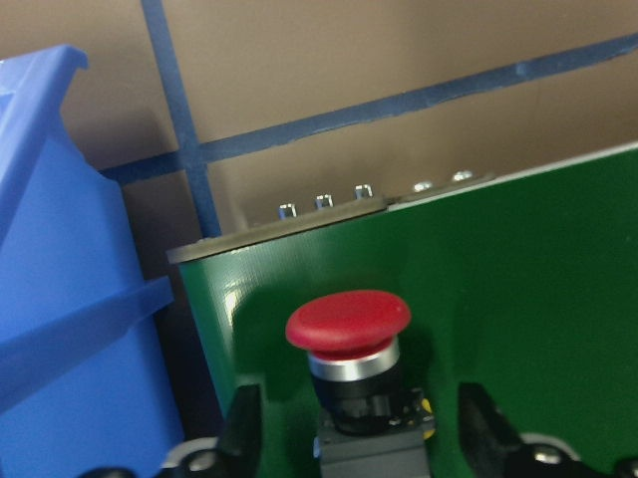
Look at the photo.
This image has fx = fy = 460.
- horizontal and vertical fingertip correction for the red-capped button: Left: 0 centimetres, up: 3 centimetres.
- the red-capped button distance from viewpoint: 15 centimetres.
